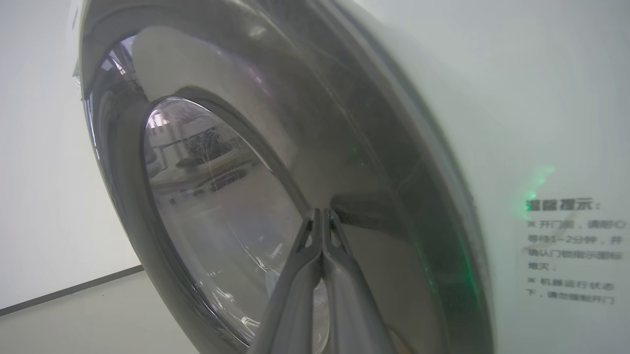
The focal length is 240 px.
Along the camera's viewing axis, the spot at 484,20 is 8.3 centimeters out.
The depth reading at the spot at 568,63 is 7.8 centimeters.
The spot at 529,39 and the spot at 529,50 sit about 0.4 centimeters from each other.
